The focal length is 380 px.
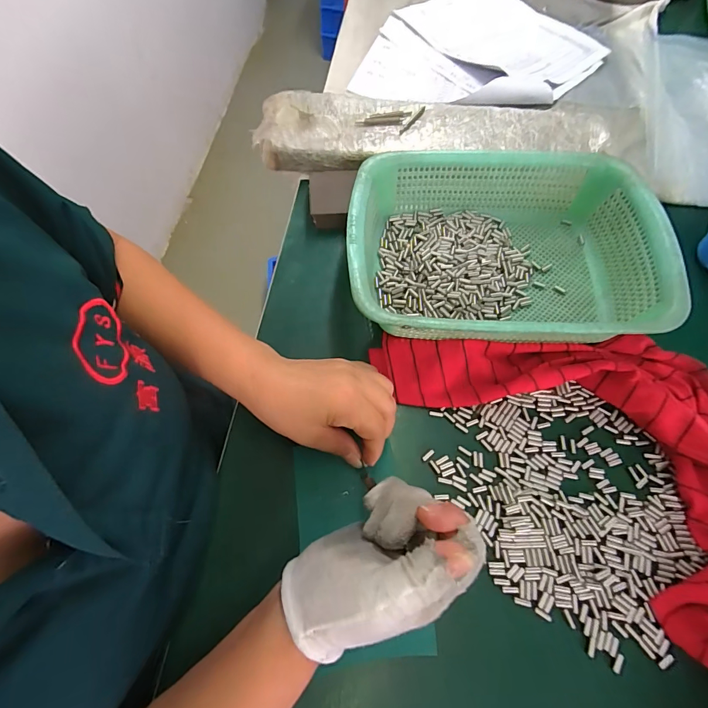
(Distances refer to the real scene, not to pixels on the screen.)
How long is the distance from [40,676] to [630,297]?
0.499 meters

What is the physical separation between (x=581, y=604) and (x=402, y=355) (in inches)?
9.93

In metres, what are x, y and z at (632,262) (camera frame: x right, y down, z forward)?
(0.282, -0.093, 0.379)

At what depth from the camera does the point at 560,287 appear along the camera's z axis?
1.366 ft

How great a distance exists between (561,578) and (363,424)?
0.207 m

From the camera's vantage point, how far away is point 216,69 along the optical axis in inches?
55.76

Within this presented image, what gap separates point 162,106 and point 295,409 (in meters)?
1.477

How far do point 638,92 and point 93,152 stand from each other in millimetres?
1555

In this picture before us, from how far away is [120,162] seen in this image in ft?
4.529

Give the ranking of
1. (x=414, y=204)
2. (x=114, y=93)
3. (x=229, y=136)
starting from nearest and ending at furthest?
(x=414, y=204)
(x=114, y=93)
(x=229, y=136)

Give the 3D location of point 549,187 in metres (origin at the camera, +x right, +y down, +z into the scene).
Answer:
(0.226, -0.192, 0.431)

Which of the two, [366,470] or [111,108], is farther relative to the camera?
[111,108]

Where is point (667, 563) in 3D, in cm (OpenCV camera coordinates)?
(26.2, 17.5, 31.5)

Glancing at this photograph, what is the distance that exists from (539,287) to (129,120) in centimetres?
149.2

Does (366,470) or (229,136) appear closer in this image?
(366,470)

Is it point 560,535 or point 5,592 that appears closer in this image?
point 5,592

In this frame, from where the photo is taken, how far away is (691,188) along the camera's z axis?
47.8 cm

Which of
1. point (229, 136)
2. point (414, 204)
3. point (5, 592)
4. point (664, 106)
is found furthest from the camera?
point (229, 136)

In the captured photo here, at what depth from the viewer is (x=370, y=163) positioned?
0.402 metres

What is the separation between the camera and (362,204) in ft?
1.261

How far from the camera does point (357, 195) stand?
0.384m

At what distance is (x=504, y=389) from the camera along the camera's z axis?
1.154 feet

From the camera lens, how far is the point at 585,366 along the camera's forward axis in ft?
1.145
